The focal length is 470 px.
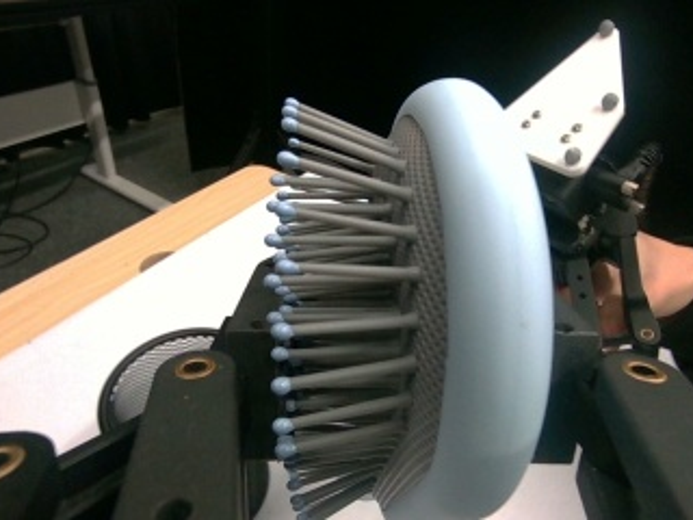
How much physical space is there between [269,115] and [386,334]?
63.25 inches

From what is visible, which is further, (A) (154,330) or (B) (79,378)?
(A) (154,330)

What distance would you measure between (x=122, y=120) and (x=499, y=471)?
2.383 m

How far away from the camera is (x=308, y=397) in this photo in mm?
77

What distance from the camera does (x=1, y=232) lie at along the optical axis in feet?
4.920

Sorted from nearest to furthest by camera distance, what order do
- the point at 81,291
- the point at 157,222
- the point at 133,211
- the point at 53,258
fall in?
the point at 81,291 < the point at 157,222 < the point at 53,258 < the point at 133,211

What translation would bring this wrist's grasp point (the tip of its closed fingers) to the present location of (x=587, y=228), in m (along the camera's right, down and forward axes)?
(0.110, -0.023, 0.119)

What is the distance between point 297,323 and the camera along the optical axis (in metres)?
0.078

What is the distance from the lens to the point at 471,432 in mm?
63

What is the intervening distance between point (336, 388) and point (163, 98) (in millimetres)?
2479

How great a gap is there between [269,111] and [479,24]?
2.494 ft

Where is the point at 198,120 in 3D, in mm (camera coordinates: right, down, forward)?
(-507, -478, 1606)

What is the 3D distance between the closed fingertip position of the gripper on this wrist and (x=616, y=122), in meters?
0.153

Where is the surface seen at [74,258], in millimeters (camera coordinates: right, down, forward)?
(-286, -1, 494)

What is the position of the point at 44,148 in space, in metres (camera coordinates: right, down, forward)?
(-1.243, -0.459, 1.926)

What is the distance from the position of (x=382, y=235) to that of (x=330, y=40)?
1397 mm

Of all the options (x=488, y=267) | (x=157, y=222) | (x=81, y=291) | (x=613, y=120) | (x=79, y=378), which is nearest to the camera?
(x=488, y=267)

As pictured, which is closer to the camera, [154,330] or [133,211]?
[154,330]

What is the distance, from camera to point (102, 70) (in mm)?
1912

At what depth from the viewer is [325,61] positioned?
137.3cm

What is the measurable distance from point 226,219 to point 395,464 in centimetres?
53.0

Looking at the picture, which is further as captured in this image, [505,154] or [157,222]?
[157,222]

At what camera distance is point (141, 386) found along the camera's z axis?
266mm

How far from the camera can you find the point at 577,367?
7.7 centimetres

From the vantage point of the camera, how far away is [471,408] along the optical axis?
0.204 feet

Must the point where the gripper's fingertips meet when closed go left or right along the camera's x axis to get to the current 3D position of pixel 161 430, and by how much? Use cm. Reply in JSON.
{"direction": "left", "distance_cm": 3.3}

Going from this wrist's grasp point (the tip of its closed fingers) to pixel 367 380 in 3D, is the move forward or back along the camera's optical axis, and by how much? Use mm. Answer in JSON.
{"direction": "back", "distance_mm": 39}
